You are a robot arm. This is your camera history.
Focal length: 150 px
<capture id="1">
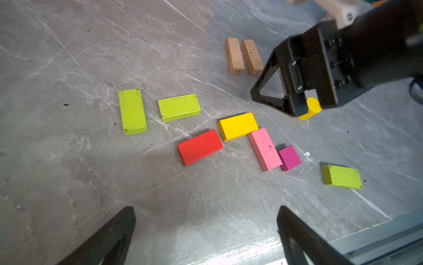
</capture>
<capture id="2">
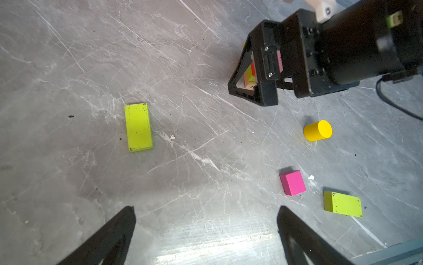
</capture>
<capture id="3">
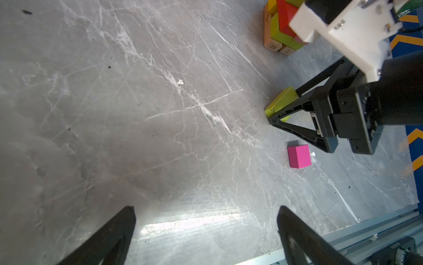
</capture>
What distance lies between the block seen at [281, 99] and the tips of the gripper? That's about 19.1 centimetres.
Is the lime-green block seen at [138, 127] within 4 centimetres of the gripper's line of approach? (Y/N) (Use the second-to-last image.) N
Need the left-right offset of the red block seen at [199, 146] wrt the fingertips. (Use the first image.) Close to 0.7 centimetres to the left.
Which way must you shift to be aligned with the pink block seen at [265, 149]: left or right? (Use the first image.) Should be right.
